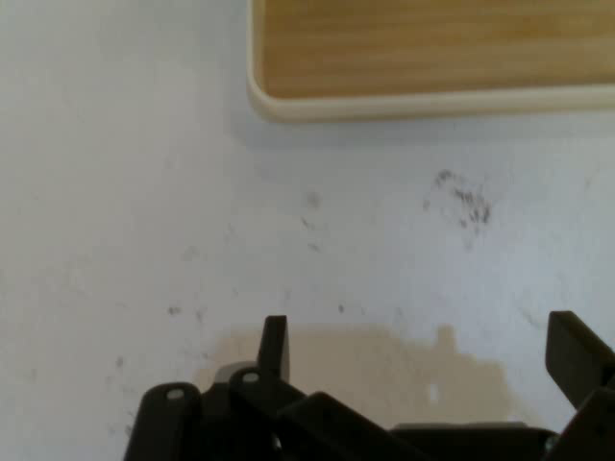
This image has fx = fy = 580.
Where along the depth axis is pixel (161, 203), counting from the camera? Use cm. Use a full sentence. From the viewpoint of this photo, pixel (161, 203) is 30.7 cm away.
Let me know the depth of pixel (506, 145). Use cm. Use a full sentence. The camera sees pixel (506, 145) at a depth of 29.3 cm.
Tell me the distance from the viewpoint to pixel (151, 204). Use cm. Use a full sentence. The estimated depth of pixel (151, 204) from the camera is 30.8 cm.
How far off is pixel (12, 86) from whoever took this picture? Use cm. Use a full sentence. From the lens, pixel (12, 86) is about 33.2 cm away.
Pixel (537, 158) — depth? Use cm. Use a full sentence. From the viewpoint of this photo, pixel (537, 158) is 29.0 cm away.
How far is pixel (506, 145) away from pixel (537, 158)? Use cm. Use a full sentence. The distance separating pixel (506, 145) and pixel (537, 158) is roughly 1.6 cm.
